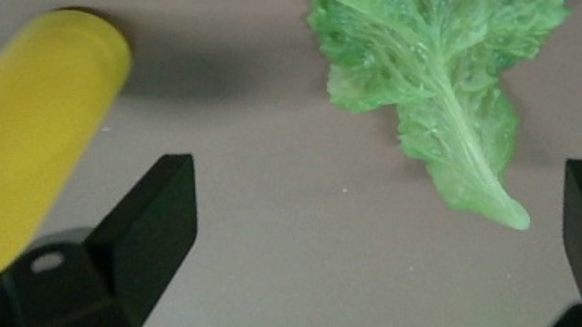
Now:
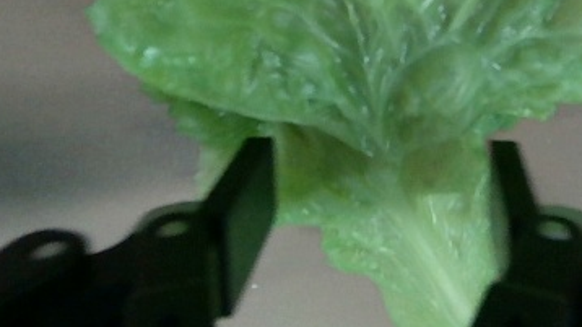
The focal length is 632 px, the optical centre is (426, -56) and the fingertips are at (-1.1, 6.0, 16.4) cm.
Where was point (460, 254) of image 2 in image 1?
[481, 139]
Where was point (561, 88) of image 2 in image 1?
[535, 18]
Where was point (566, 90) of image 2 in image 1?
[537, 19]
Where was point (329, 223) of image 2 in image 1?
[403, 107]
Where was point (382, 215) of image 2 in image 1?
[436, 101]
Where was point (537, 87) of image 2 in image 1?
[522, 16]
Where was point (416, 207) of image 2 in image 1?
[456, 92]
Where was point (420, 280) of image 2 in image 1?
[457, 152]
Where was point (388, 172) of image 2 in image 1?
[441, 65]
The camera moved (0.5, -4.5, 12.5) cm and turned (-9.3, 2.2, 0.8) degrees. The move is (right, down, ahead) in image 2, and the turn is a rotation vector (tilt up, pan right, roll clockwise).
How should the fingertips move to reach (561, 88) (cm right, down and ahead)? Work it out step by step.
Match in image 1: (535, 18)
Lens distortion: small
Corrected for the turn = (535, 18) rotated by (9.3, -2.2, -0.8) degrees = (510, -86)
Parallax in y = -86 - 88 = -174 px
Pixels from centre = -86 - (-56) = -30 px
Depth = (focal length * move down - pixels from centre * move ahead) / parallax = (632 * (-4.5) - (-30) * 12.5) / (-174) = (-2844 - (-375)) / (-174) = -2469 / (-174) = 14.2 cm
Right of the camera = (x - centre x) * depth / focal length = (561 - 426) * 14.2 / 632 = 3.0 cm
Down from the camera = (y - centre y) * depth / focal length = (88 - (-56)) * 14.2 / 632 = 3.2 cm
Offset = (right, down, depth) - fingertips = (3.0, 3.2, 14.2) - (-1.1, 6.0, 16.4) = (4.1, -2.8, -2.2) cm
If I closed now, would that point be between the fingertips? no
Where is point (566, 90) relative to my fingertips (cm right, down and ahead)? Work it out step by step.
Match in image 1: (537, 19)
Lens distortion: small
Corrected for the turn = (537, 19) rotated by (9.3, -2.2, -0.8) degrees = (512, -85)
Parallax in y = -85 - 90 = -175 px
Pixels from centre = -85 - (-56) = -29 px
Depth = (focal length * move down - pixels from centre * move ahead) / parallax = (632 * (-4.5) - (-29) * 12.5) / (-175) = (-2844 - (-362.5)) / (-175) = -2481.5 / (-175) = 14.2 cm
Right of the camera = (x - centre x) * depth / focal length = (566 - 426) * 14.2 / 632 = 3.1 cm
Down from the camera = (y - centre y) * depth / focal length = (90 - (-56)) * 14.2 / 632 = 3.3 cm
Offset = (right, down, depth) - fingertips = (3.1, 3.3, 14.2) - (-1.1, 6.0, 16.4) = (4.2, -2.7, -2.2) cm
If I closed now, would that point be between the fingertips? no
